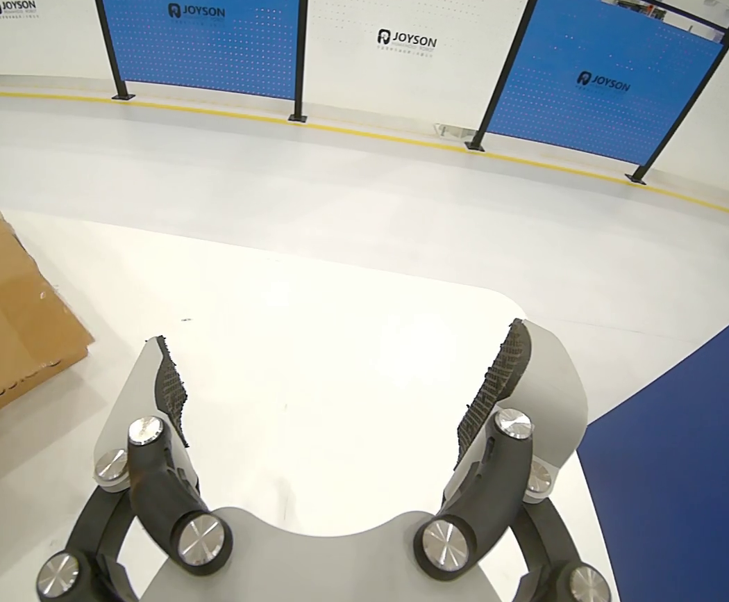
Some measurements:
The distance between the camera and pixel x=53, y=19 comes out to 2.12 metres.
In this image, the depth of pixel x=679, y=256 is roughly 2.13 metres.
The camera sees pixel x=221, y=448 at a depth of 0.28 metres.
